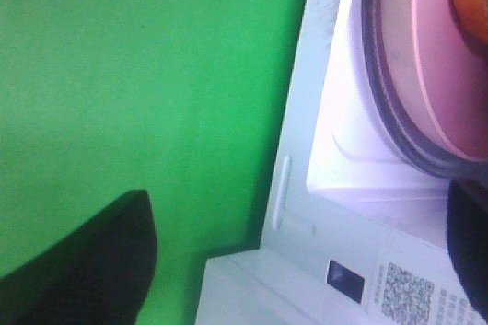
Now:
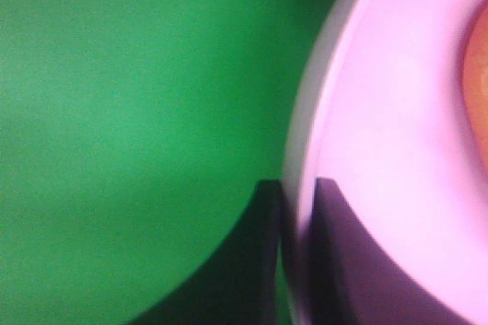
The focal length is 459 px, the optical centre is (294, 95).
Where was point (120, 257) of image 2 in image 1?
[57, 147]
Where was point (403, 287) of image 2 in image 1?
on the gripper
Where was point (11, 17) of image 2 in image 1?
out of view
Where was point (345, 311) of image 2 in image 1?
on the gripper
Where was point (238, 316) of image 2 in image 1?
on the gripper
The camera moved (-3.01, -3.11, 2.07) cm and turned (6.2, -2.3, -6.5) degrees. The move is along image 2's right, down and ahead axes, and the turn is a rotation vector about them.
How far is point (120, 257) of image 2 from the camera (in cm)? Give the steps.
In image 1: (57, 147)
Lens distortion: small
Without the rotation = (57, 147) rotated by (-6.2, 2.3, 6.5) degrees = (69, 170)
Disparity in y = 170 - 257 = -87 px
Pixels from centre = 170 - 95 = 75 px
Depth = (focal length × move down - pixels from centre × move ahead) / disparity = (459 × (-3.11) - 75 × 2.07) / (-87) = (-1427.49 - 155.25) / (-87) = -1582.74 / (-87) = 18.2 cm
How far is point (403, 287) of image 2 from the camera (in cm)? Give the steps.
In image 1: it moves with the camera, so can't triangulate
Estimated depth ≈ 7.4 cm
